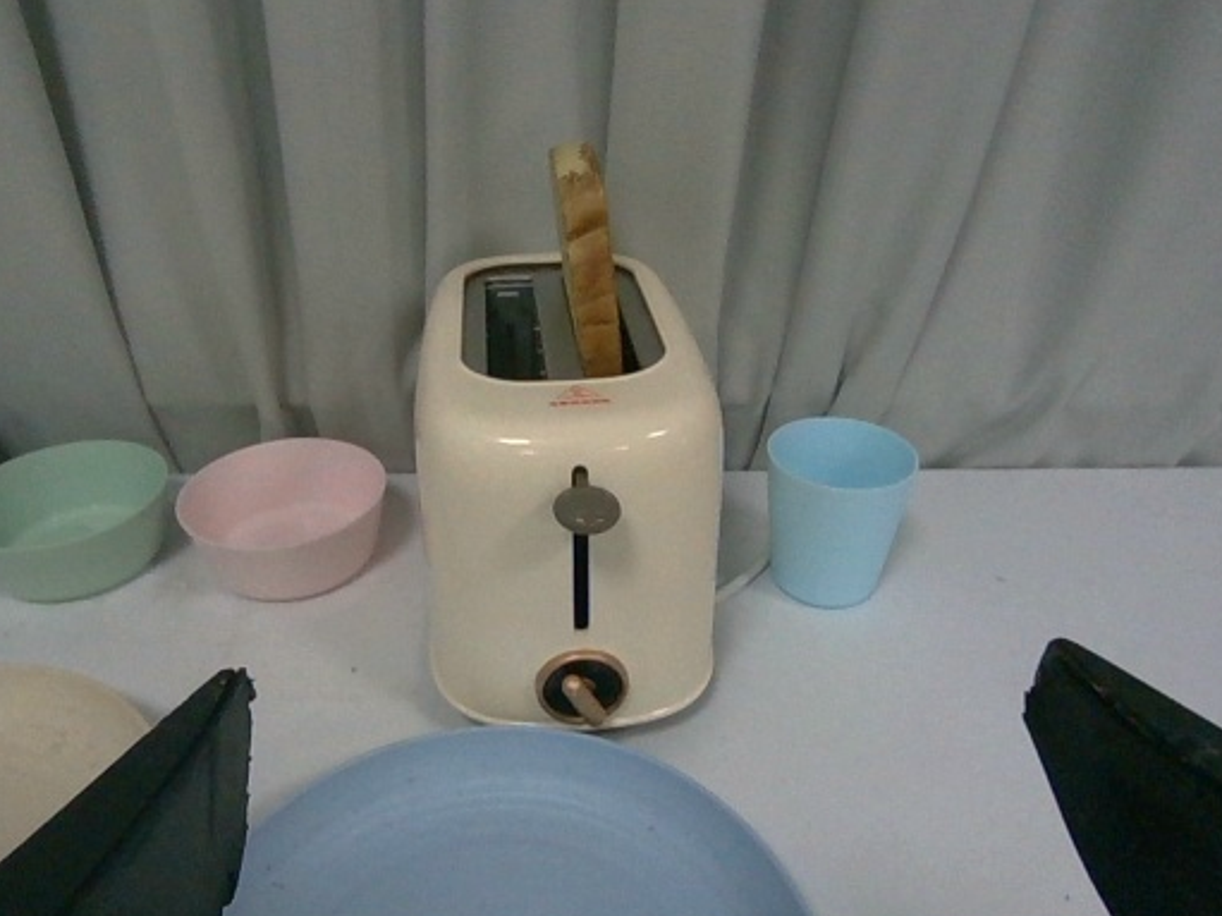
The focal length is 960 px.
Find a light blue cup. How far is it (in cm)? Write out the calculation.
Location: (814, 522)
Edges: (842, 419), (842, 606)
Size in the image = 606 − 419 = 187 px
Actual size ≈ 10.0 cm
Distance from the camera = focal length × actual size / size in the image = 960 × 10.0 / 187 = 51.3 cm
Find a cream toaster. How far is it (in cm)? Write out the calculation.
Location: (567, 486)
Edges: (419, 490), (721, 490)
Size in the image = 721 − 419 = 302 px
Actual size ≈ 12.1 cm
Distance from the camera = focal length × actual size / size in the image = 960 × 12.1 / 302 = 38.5 cm
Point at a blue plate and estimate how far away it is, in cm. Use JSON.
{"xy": [472, 874], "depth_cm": 36.6}
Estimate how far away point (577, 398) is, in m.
0.38
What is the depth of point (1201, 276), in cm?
53.0
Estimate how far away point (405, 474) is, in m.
0.63
